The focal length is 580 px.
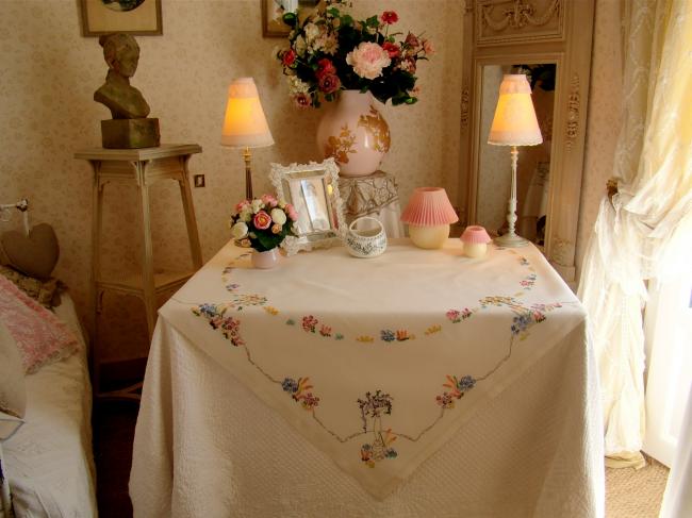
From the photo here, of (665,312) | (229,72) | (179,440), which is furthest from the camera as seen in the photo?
(229,72)

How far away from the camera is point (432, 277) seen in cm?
176

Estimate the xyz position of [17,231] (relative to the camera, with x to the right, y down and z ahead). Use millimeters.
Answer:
(-1356, -114, 2377)

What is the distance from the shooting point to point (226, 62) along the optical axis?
2.52 meters

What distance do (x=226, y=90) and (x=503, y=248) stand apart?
4.61 ft

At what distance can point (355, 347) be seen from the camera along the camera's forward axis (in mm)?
1548

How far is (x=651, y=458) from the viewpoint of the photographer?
211 cm

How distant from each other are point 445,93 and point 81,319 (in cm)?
201

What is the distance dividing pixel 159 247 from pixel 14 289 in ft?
2.31

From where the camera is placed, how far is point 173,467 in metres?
1.64

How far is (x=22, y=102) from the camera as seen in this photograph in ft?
7.94

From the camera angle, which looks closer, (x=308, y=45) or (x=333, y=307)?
(x=333, y=307)

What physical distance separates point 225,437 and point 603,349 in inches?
52.8

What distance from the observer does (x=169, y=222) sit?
105 inches

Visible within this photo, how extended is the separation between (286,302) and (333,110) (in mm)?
1025

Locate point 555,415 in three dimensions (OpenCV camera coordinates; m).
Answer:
(0.56, 0.42, 1.55)

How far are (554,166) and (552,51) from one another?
43 cm

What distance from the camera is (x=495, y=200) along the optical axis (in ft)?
8.18

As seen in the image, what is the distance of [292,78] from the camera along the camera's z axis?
227cm

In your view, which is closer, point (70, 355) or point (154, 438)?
point (154, 438)

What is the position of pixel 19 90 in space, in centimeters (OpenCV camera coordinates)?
(-136, -70, 240)

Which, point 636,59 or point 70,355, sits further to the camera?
point 70,355

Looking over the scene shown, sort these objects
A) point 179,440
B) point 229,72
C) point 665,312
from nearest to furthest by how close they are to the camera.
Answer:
point 179,440, point 665,312, point 229,72
